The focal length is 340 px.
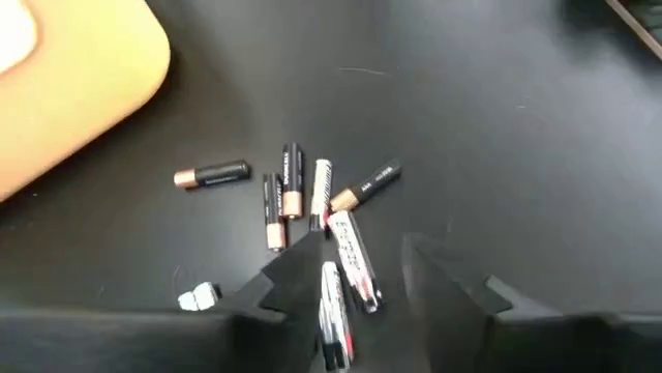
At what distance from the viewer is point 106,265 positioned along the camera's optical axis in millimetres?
198

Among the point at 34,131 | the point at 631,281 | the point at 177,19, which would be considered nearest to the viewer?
the point at 631,281

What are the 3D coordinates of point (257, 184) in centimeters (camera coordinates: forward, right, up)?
(19.8, -4.5, 0.3)

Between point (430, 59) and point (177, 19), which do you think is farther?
point (177, 19)

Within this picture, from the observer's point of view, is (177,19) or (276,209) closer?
(276,209)

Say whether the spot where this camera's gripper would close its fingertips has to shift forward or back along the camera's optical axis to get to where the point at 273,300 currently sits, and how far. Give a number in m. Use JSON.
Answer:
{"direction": "back", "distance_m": 0.047}

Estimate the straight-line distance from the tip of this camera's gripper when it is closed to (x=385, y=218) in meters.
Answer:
0.074

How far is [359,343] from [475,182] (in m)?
0.103

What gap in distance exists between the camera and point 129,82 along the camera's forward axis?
20.2cm

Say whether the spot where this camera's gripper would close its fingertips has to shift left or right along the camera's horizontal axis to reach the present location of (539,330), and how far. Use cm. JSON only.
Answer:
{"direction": "right", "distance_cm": 1.9}

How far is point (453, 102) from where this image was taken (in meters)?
0.195

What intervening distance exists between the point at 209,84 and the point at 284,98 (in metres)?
0.056

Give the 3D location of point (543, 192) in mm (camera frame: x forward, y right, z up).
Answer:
(173, 109, -1)

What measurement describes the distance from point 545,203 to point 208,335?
7.24 inches

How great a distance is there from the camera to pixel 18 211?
219mm

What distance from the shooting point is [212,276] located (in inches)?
7.34

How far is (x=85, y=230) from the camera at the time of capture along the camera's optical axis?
0.207m

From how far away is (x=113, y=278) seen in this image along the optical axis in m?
0.195

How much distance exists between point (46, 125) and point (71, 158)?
0.043m

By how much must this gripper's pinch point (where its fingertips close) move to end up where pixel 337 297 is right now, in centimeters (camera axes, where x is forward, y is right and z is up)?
(5.6, -0.8, -3.4)

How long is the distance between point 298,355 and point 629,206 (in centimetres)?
18.4

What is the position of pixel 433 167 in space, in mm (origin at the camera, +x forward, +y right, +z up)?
(185, 55, 13)

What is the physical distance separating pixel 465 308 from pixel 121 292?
7.80 inches

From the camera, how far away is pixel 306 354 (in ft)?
0.255

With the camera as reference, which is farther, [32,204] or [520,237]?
[32,204]

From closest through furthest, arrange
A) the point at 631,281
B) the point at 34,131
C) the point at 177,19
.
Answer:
the point at 631,281 < the point at 34,131 < the point at 177,19

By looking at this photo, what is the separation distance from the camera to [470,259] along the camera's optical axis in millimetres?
169
